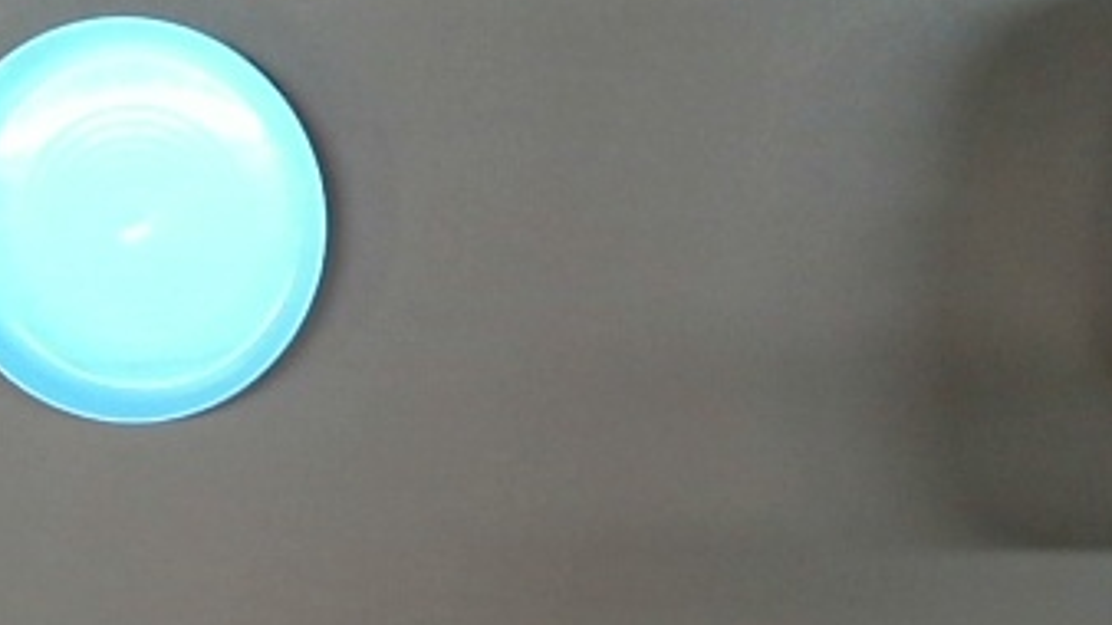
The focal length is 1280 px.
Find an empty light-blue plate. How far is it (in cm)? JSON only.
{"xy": [129, 222], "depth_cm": 60.2}
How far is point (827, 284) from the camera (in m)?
0.595
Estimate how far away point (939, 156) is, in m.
0.582
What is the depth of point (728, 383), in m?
0.606
